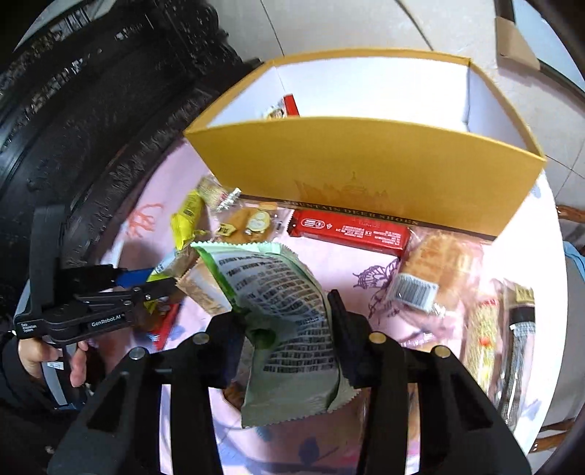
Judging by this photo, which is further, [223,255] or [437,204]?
[437,204]

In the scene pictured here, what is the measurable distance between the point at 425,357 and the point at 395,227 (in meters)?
0.144

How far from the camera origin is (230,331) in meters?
0.080

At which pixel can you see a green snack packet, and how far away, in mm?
(288, 322), 97 mm

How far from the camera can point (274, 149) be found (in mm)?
178

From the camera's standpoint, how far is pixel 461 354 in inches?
4.54

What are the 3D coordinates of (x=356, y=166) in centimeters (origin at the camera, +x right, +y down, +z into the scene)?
(5.0, -5.6, 16.0)

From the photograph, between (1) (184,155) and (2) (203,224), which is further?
(1) (184,155)

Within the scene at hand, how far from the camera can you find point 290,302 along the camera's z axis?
3.66 inches

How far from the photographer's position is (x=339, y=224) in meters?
0.212

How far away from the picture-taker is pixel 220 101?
230mm

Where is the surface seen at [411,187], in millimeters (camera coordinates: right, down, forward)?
(94, -40, 153)

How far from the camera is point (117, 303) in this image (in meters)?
0.133

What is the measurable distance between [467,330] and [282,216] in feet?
0.679

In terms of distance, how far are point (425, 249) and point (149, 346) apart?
1.033ft

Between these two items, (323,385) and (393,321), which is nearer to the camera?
(323,385)

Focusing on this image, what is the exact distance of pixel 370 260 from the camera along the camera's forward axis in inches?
7.84

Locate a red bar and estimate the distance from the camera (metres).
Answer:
[350, 232], 0.204 metres

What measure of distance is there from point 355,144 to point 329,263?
113 millimetres
